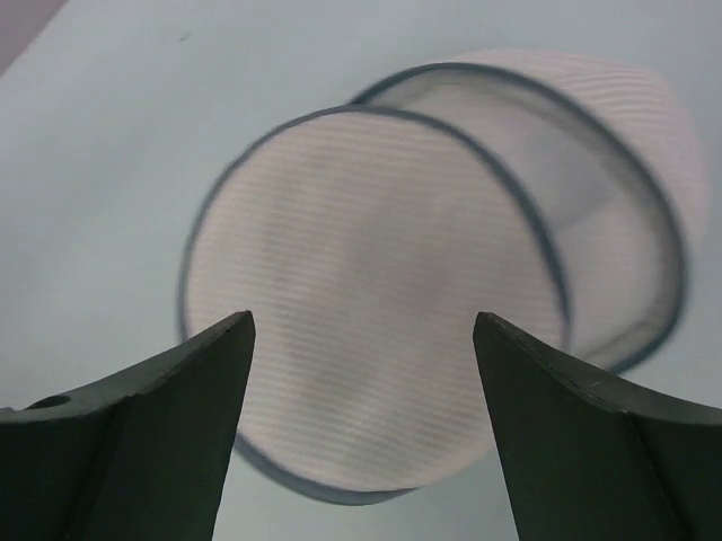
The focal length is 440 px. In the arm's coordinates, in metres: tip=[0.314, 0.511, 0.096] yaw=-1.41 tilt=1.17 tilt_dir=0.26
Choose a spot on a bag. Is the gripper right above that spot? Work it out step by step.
Bag: at (361, 282)
Spot straight below the gripper: (372, 330)
Offset right in the image ≈ -0.003 m
Offset up in the image ≈ 0.019 m
Image right, in the arm's axes = (cos(yaw), sin(yaw)) = (cos(-1.41), sin(-1.41)) = (0.160, -0.987)
Image up, in the arm's axes = (-sin(yaw), cos(yaw)) = (0.987, 0.160)
Move = offset right * image right + offset up * image up = -0.003 * (0.160, -0.987) + 0.019 * (0.987, 0.160) = (0.018, 0.006) m
New position = tip + move = (0.314, 0.511) + (0.018, 0.006) = (0.332, 0.517) m
Distance to move = sqrt(0.018^2 + 0.006^2) = 0.019 m
Lined up (within 0.02 m)? 0.019 < 0.02, so yes
